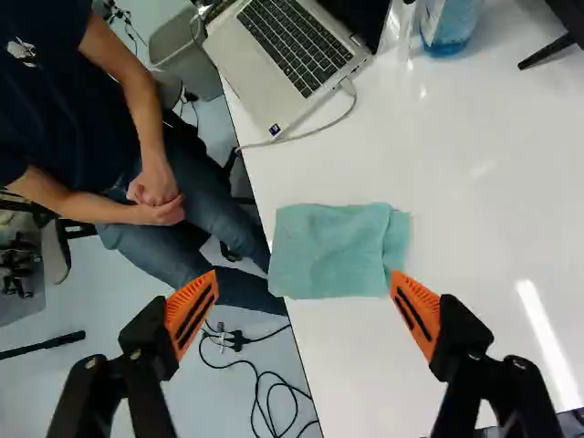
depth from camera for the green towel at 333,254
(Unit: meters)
0.296 meters

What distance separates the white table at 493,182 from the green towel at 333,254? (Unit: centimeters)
23.3 centimeters

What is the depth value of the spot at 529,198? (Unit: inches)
10.7 inches

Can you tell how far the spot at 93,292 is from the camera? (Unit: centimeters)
168.4 centimeters

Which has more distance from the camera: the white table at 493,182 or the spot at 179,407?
the spot at 179,407

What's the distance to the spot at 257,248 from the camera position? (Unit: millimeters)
721 millimeters

